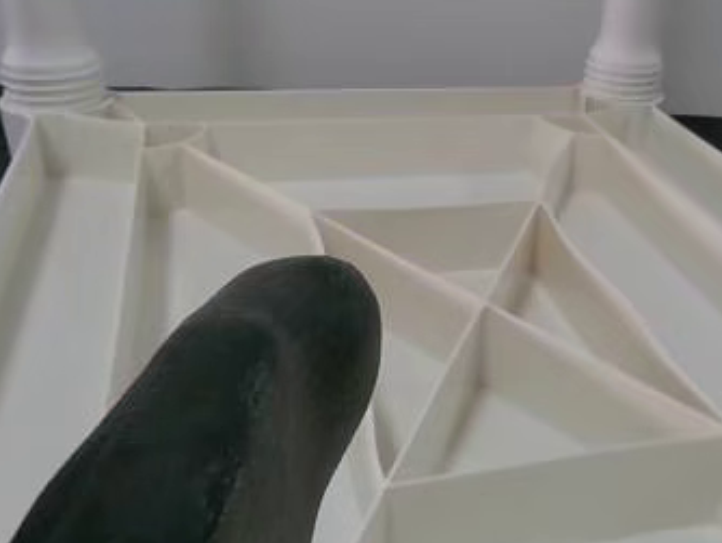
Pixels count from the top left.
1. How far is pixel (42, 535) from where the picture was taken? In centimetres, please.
6.4 centimetres
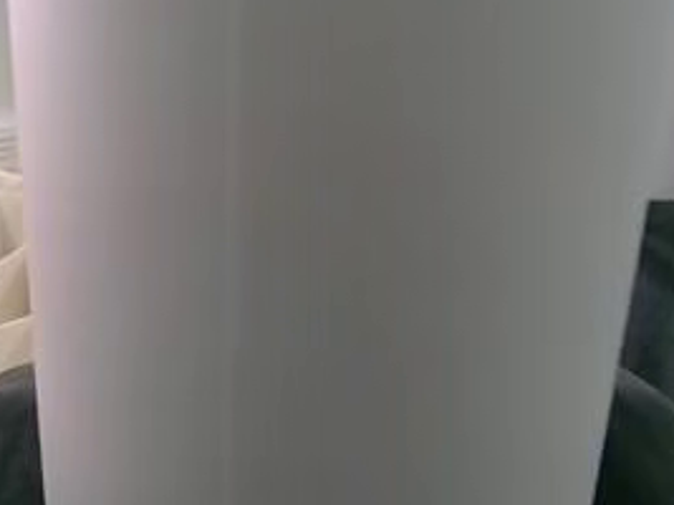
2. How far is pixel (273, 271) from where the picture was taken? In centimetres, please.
5.3 centimetres
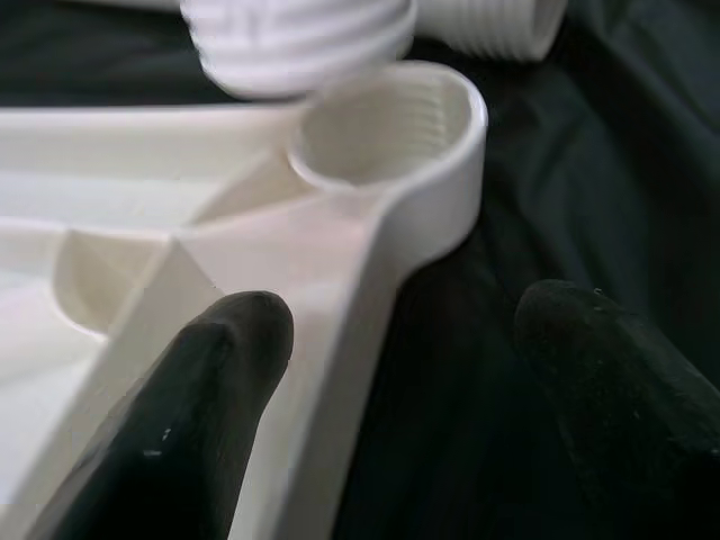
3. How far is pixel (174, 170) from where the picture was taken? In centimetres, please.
16.8 centimetres
